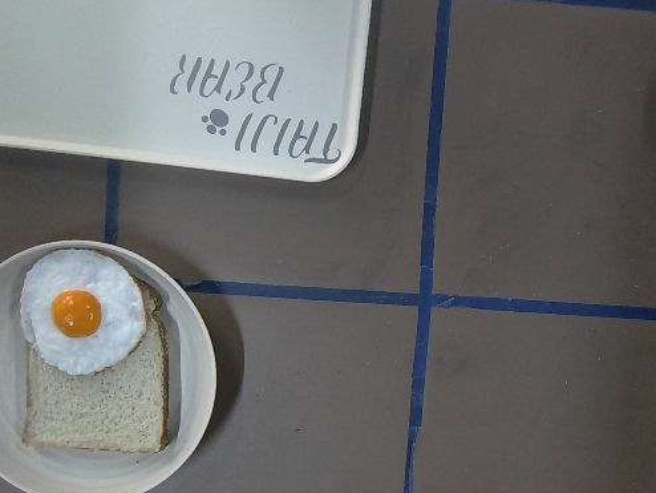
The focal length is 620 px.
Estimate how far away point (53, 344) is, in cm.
45.3
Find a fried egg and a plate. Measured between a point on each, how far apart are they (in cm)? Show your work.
Fried egg: at (82, 322), depth ≈ 44.8 cm
Plate: at (68, 476), depth ≈ 47.9 cm
Difference in the image plane ≈ 12.4 cm
Depth difference = 47.9 - 44.8 = 3.1 cm
Distance = sqrt(difference in the image plane^2 + depth difference^2) = sqrt(12.4^2 + 3.1^2) = 12.8 cm
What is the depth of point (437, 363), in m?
0.49
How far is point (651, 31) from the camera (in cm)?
47.3
